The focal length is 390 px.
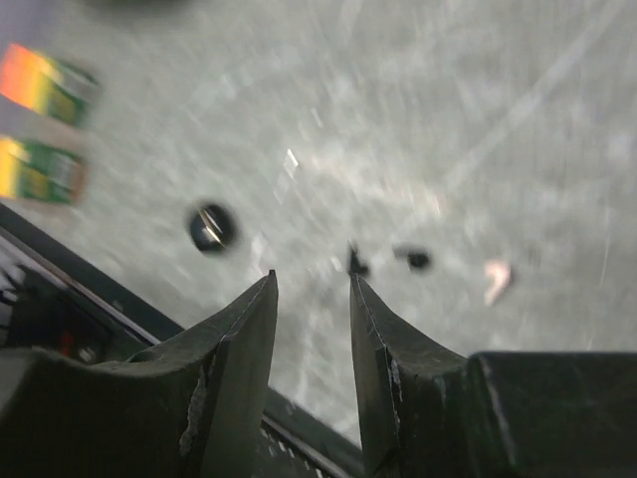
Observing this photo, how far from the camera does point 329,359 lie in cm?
34.8

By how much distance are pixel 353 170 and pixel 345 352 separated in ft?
0.53

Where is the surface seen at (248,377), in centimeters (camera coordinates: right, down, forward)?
(-2.2, 3.9, 10.9)

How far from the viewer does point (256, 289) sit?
12.7 centimetres

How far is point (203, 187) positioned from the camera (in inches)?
16.98

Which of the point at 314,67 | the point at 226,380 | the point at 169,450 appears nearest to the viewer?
the point at 169,450

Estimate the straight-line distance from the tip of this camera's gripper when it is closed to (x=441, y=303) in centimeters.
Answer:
19.4

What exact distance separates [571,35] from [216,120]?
13.34 inches

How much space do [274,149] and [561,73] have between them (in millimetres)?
256

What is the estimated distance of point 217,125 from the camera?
432mm

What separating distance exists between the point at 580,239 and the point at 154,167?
1.442 ft

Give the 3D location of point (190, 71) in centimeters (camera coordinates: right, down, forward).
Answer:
(-15.9, -19.5, 45.8)

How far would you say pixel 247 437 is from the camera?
4.31 inches

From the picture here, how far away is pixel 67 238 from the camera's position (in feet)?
1.73

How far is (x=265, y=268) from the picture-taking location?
0.39 metres

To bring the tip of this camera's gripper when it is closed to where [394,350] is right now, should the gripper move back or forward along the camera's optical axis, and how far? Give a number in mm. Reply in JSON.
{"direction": "back", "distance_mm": 70}

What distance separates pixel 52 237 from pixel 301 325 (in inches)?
16.19

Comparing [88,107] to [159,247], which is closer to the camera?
[159,247]

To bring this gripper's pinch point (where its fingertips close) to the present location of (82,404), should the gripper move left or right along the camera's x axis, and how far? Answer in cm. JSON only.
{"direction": "left", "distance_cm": 2.1}

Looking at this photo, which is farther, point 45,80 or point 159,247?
point 45,80

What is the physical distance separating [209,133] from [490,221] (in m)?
0.31

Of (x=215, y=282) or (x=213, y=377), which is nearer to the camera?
(x=213, y=377)

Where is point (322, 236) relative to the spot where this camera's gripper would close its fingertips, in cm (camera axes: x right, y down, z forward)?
(0.3, -1.9, 21.5)

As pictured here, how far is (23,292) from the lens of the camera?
1.750 feet

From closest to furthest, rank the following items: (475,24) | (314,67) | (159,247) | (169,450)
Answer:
(169,450)
(475,24)
(314,67)
(159,247)

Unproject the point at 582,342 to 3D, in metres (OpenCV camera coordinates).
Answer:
(0.180, 0.073, 0.271)

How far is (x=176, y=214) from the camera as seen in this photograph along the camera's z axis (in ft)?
1.46
